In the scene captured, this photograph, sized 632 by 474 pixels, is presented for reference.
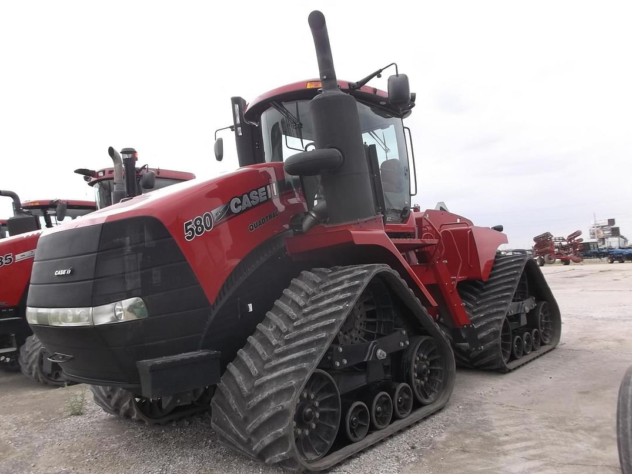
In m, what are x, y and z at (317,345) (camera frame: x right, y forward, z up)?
(0.01, 2.96, -0.66)

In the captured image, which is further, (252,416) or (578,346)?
(578,346)

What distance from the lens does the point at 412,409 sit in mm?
4049

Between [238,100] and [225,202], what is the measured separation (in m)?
1.87

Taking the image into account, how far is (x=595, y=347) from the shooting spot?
20.9 ft

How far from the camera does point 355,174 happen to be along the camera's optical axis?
361 cm

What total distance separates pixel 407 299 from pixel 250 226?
4.69 ft

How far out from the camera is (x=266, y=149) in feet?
14.5

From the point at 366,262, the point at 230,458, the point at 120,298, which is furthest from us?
the point at 366,262

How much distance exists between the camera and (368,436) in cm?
341

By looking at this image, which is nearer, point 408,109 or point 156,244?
point 156,244

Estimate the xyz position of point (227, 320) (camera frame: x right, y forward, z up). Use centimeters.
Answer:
(-59, 322, -56)

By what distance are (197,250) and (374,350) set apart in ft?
4.94

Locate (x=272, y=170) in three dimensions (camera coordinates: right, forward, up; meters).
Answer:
(-0.33, 3.73, 0.51)

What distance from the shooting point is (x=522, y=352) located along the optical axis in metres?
5.96

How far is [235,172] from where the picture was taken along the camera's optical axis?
3.46 m

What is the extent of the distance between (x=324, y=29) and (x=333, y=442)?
2943mm

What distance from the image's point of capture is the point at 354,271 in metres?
3.41

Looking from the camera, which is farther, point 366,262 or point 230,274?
point 366,262

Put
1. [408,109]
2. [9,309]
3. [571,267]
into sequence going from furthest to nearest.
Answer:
1. [571,267]
2. [9,309]
3. [408,109]

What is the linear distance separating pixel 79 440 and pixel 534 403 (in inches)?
152

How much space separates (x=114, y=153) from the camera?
407 cm

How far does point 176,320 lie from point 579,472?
2590 mm
